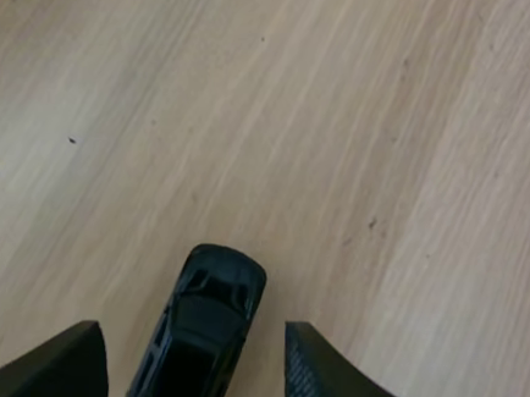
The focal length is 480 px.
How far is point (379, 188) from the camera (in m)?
0.175
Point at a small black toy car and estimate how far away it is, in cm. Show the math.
Position in the image: (194, 352)
Edges: (152, 340), (232, 372)
Apparent size = √((232 − 152)² + (372 − 340)²) = 86 px
Physical size ≈ 2.6 cm
Distance = focal length × physical size ÷ apparent size = 480 × 2.6 ÷ 86 = 14.5 cm
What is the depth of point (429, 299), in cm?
16.9
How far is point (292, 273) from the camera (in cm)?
16.8
